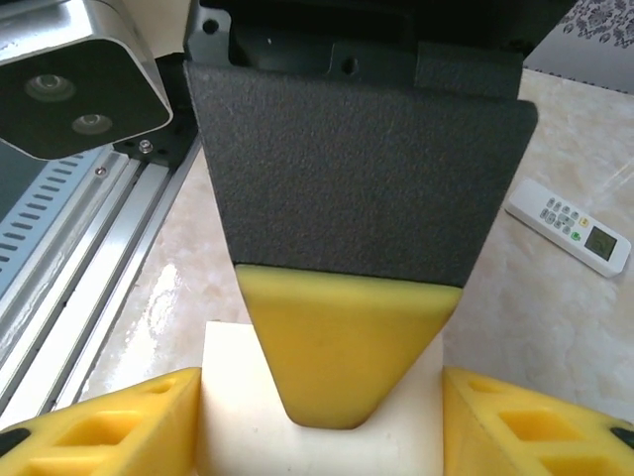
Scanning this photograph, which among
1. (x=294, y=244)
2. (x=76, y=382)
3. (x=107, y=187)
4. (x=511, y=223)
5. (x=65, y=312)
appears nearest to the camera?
(x=294, y=244)

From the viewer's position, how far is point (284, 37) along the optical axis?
72mm

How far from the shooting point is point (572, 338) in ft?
1.181

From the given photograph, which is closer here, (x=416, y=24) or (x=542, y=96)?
(x=416, y=24)

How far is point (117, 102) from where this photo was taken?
99mm

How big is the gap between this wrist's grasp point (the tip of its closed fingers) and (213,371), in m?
0.026

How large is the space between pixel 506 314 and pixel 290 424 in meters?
0.336

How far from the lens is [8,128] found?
0.304ft

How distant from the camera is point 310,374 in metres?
0.069

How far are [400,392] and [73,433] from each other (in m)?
0.063

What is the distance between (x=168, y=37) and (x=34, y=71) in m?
0.037

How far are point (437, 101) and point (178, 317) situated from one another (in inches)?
11.84

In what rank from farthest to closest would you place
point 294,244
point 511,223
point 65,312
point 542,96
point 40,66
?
point 542,96
point 511,223
point 65,312
point 40,66
point 294,244

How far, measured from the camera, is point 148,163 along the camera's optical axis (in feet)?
1.303

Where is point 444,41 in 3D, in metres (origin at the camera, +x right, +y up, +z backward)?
(0.023, 0.037, -0.071)

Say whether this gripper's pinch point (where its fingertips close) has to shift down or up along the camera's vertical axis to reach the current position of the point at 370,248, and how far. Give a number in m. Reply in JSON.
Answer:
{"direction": "up", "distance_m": 0.034}

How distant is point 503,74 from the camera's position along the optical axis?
0.067 metres

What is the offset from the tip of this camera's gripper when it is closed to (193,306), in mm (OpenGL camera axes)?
(-104, -19, -231)

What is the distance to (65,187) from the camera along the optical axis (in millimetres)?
365

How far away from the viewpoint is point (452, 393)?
0.270 ft

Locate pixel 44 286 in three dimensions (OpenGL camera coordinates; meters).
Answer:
(-0.223, -0.036, -0.315)

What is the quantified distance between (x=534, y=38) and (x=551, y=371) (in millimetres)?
352

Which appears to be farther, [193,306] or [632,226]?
[632,226]

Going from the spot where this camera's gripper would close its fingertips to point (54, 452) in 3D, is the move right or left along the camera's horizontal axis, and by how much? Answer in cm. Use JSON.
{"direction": "left", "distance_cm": 4.0}

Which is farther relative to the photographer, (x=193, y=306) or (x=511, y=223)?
(x=511, y=223)

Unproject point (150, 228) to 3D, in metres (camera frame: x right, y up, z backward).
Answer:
(-0.154, 0.013, -0.357)

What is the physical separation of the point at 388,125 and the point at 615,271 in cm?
44.5
